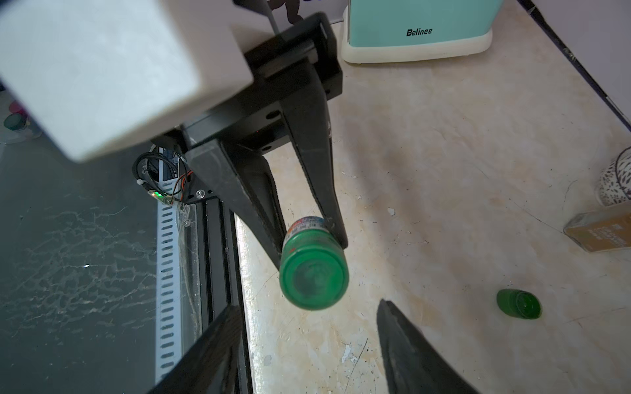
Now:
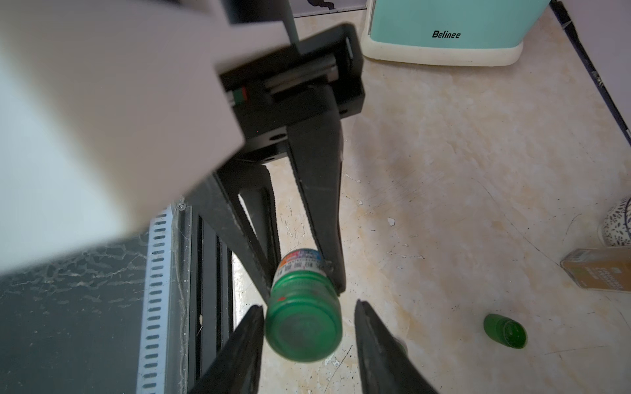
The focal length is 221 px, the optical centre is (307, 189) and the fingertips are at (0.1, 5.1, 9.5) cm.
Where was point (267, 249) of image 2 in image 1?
[274, 222]
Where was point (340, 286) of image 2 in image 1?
[343, 241]
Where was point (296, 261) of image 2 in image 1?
[301, 225]
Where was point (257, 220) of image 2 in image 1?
[262, 199]
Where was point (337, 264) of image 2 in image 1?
[337, 220]
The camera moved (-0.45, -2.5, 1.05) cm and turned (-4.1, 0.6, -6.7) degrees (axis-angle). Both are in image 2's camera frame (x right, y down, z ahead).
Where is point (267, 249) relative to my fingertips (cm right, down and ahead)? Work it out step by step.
In image 1: (274, 222)
Lens distortion: small
Corrected for the turn = (274, 222) rotated by (4.1, -0.6, 6.7) degrees = (269, 202)
Disparity in y = 202 - 249 = -47 px
Pixels from centre = 202 - 189 = 13 px
Depth = (focal length * move down - pixels from centre * move ahead) / disparity = (221 * (-2.5) - 13 * 1.05) / (-47) = (-552.5 - 13.65) / (-47) = -566.15 / (-47) = 12.0 cm
Right of the camera ≈ -2.2 cm
Down from the camera ≈ 3.0 cm
Offset = (right, down, depth) - fingertips = (-2.2, 3.0, 12.0) - (0.1, 5.1, 9.5) = (-2.3, -2.1, 2.5) cm
Between the fingers? no
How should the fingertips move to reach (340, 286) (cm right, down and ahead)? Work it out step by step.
In image 1: (343, 241)
Lens distortion: small
Corrected for the turn = (343, 241) rotated by (4.1, -0.6, 6.7) degrees = (335, 228)
Disparity in y = 228 - 286 = -58 px
Pixels from centre = 228 - 189 = 39 px
Depth = (focal length * move down - pixels from centre * move ahead) / disparity = (221 * (-2.5) - 39 * 1.05) / (-58) = (-552.5 - 40.95) / (-58) = -593.45 / (-58) = 10.2 cm
Right of the camera ≈ 1.5 cm
Down from the camera ≈ 4.2 cm
Offset = (right, down, depth) - fingertips = (1.5, 4.2, 10.2) - (0.1, 5.1, 9.5) = (1.4, -0.9, 0.7) cm
Between the fingers? maybe
